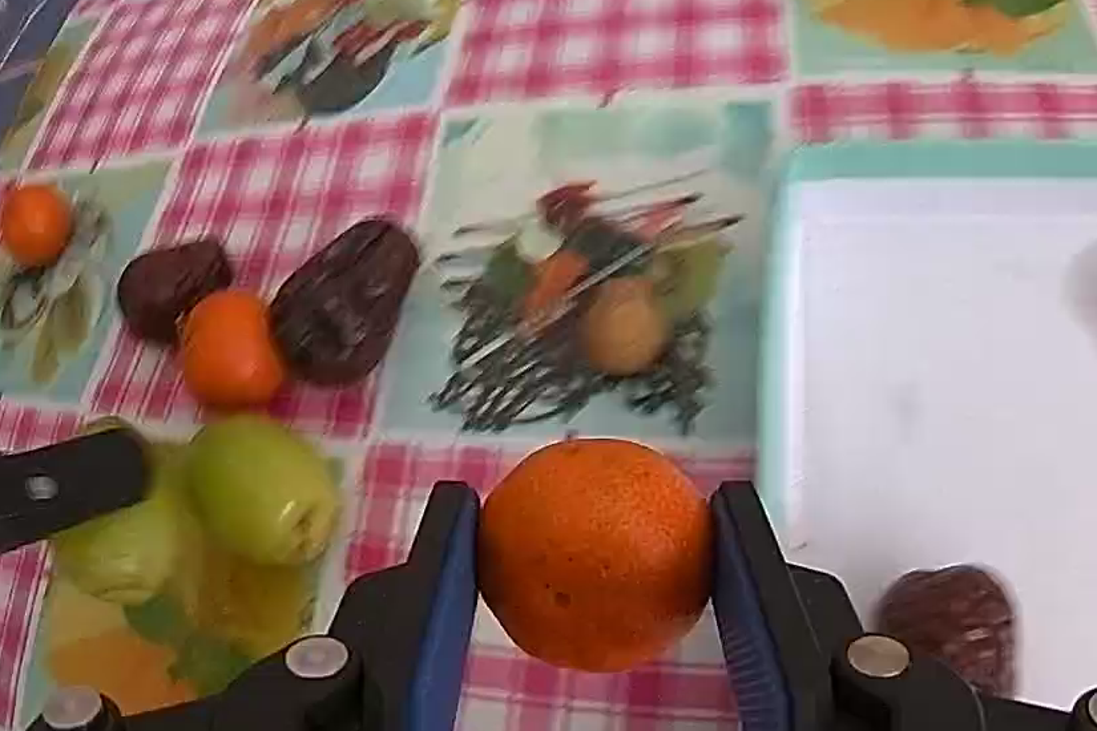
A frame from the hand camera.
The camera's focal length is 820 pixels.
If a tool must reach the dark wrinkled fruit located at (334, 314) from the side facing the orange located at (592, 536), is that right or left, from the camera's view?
Right.

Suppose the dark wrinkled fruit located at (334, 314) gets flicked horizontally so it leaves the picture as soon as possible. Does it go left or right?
Left.

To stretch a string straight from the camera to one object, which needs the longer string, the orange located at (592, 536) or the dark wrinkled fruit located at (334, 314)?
The dark wrinkled fruit.

